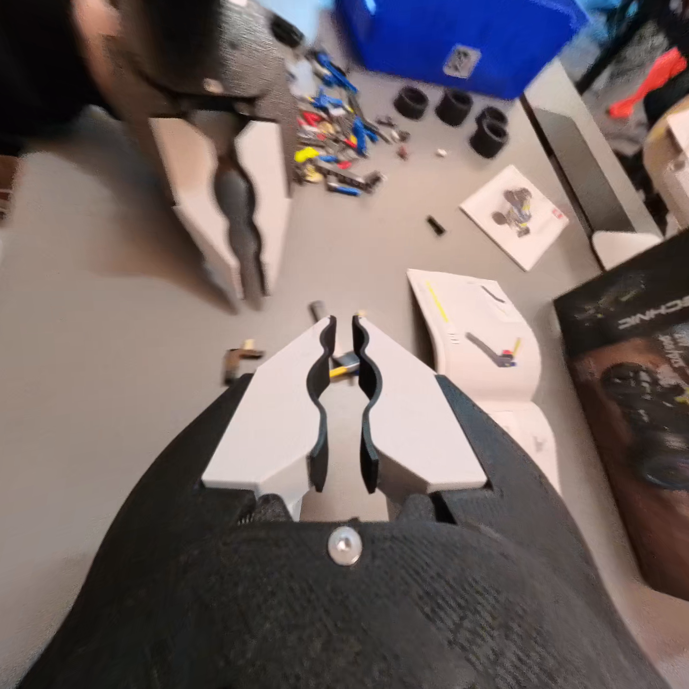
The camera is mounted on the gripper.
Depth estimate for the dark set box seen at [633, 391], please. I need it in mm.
238 mm
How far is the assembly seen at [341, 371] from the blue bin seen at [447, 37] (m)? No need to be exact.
0.44 m
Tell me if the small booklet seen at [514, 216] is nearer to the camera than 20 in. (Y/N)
Y
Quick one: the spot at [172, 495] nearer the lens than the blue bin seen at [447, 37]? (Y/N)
Y
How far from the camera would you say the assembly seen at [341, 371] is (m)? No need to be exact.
0.20 m
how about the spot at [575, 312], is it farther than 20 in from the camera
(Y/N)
N
